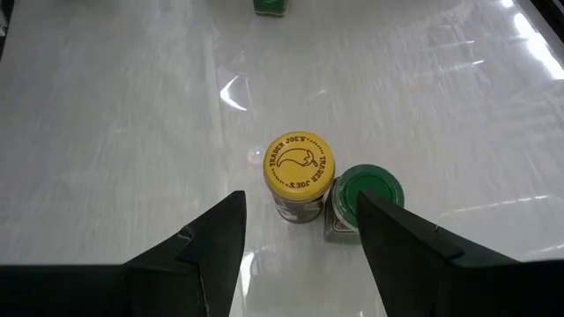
**Question:** distance the surface at <99, 68> and the surface at <254, 25>
Tell me briefly.
**Answer:** Roughly 0.216 m in a straight line.

**Question:** What depth would a depth sensor at the camera report for the surface at <419, 167>? Tell me briefly.
**Answer:** It's 0.300 m away.

**Question:** Estimate the distance that separates the surface at <293, 123> and the surface at <339, 131>. Tell me briefly.
**Answer:** Just about 0.052 m.

**Question:** From the camera, how far is the surface at <339, 131>? Tell me briefly.
**Answer:** Around 0.321 m.

**Question:** Determine the distance from the surface at <253, 79> to the surface at <419, 167>. Tell me briefly.
**Answer:** Around 0.216 m, point to point.

